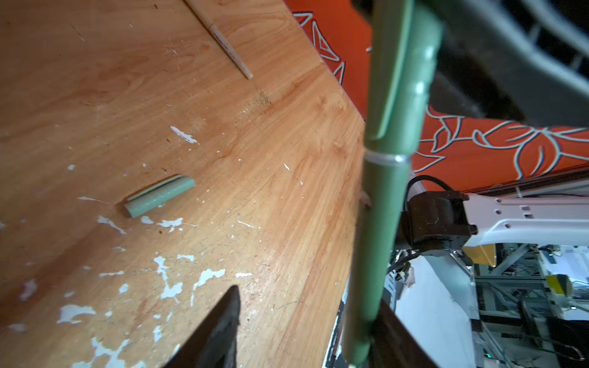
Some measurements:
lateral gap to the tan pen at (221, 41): 10.6 centimeters left
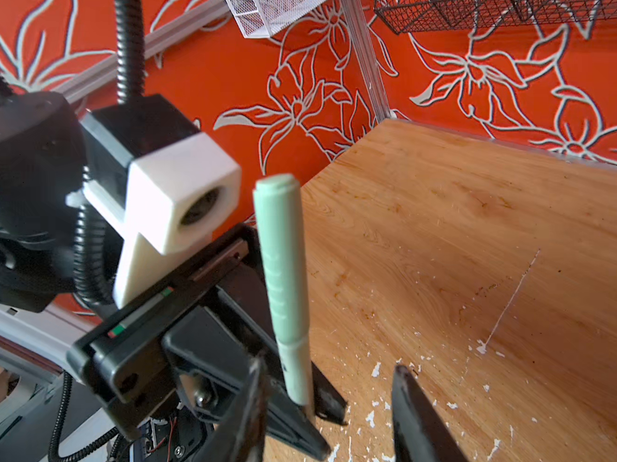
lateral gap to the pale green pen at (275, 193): 1.2 centimeters left
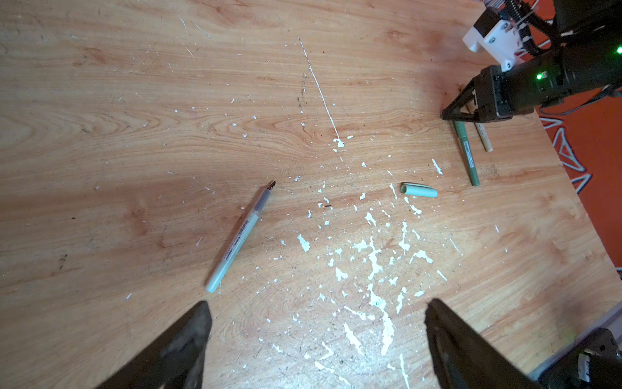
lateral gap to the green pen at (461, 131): 26.0 centimeters right
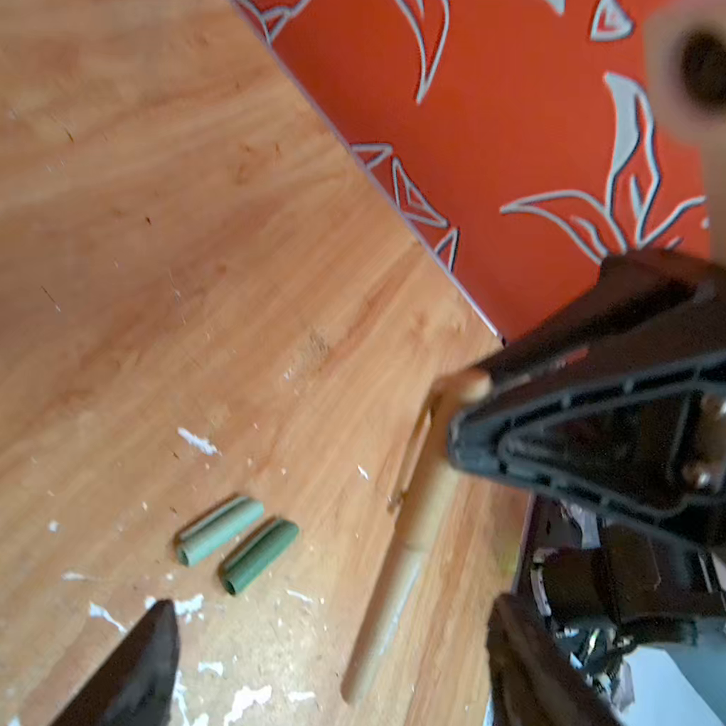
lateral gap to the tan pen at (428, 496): 3.2 centimeters right
